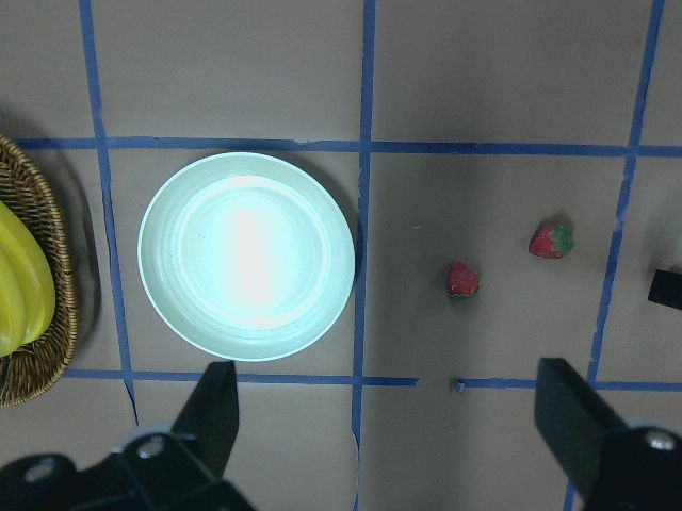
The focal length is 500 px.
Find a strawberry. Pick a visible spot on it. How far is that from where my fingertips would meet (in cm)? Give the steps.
Where the fingertips would meet: pixel (385, 374), depth ≈ 15.9 cm
Strawberry: pixel (552, 240), depth ≈ 43.8 cm
Forward = object depth − fingertip depth = 43.8 − 15.9 = 27.9 cm
Right of the fingertips ≈ 16.7 cm
Down from the fingertips ≈ -5.1 cm
Distance = √(forward² + right² + down²) = √(27.9² + 16.7² + (-5.1)²) = 32.9 cm
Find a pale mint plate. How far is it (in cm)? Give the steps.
Position in the image: (247, 254)
Opposite edges: (169, 180), (322, 333)
Apparent span = √((322 − 169)² + (333 − 180)²) = 216 px
Physical span ≈ 19.6 cm
Depth = focal length × physical span / apparent span = 500 × 19.6 / 216 = 45.4 cm
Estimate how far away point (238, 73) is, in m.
0.430
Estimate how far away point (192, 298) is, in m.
0.478
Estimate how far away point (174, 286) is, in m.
0.472
